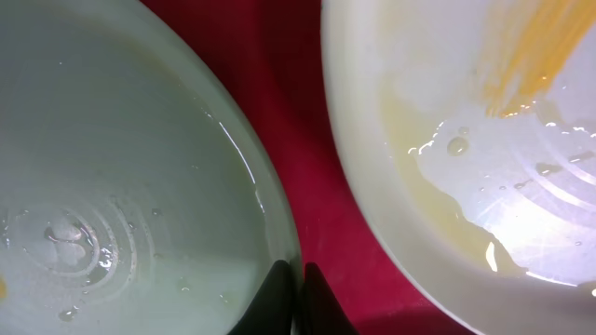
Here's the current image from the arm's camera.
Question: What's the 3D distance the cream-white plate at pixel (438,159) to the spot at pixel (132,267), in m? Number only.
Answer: 0.114

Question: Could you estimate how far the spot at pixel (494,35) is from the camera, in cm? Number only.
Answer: 7.6

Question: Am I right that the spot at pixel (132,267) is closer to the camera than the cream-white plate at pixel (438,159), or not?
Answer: No.

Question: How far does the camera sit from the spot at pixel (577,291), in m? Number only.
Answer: 0.101

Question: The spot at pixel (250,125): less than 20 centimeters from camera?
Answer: Yes.

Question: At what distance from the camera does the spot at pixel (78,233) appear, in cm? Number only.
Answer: 11.0

